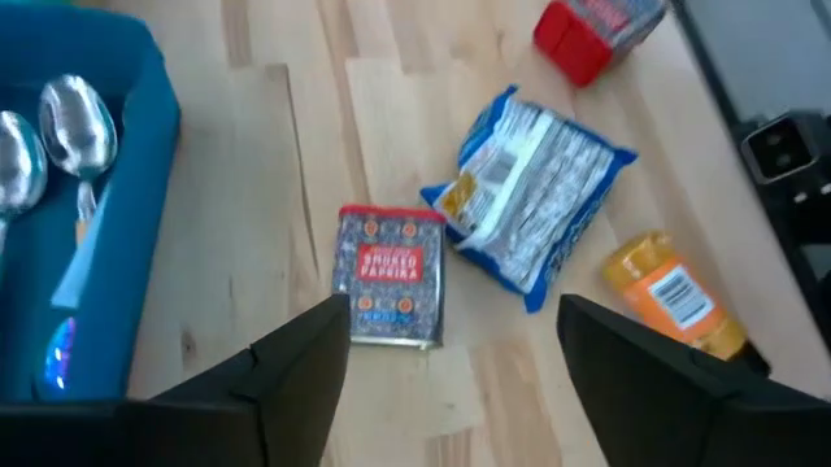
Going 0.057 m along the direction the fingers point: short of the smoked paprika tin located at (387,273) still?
yes
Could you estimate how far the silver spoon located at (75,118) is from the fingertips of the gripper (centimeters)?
about 28.9 cm
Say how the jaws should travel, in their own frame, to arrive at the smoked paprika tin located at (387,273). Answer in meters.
left by 0.029 m, down by 0.046 m, forward by 0.123 m
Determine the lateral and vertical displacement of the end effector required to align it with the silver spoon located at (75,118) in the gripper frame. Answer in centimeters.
left by 22.7 cm, up by 3.6 cm
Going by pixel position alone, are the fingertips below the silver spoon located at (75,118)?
yes
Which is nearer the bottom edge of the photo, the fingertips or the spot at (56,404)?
the spot at (56,404)
